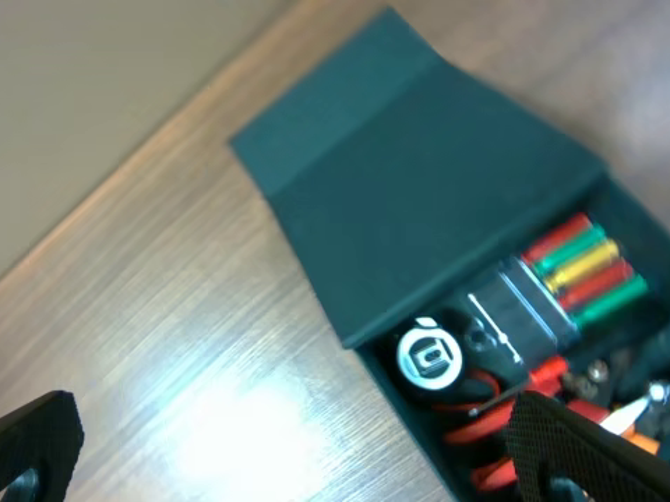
Prompt: What's the depth of the surface at (179, 428) in this frame, in cm?
Response: 41.9 centimetres

Prompt: Tell me how far into the scene the surface at (94, 32) sits, measured from the camera. I need it in cm.
Response: 35.0 centimetres

Prompt: Estimate how far from the lens the surface at (92, 272) is. I need it in cm.
Response: 47.0 centimetres

Prompt: I'm trying to figure out if the surface at (90, 391) or the surface at (540, 71) is closer to the camera. Which?
Response: the surface at (540, 71)

Prompt: Estimate how far from the lens the surface at (302, 377) is. I need it in cm.
Response: 39.6 centimetres

Prompt: Depth to the surface at (63, 134), please. I need it in cm.
Response: 40.6 centimetres

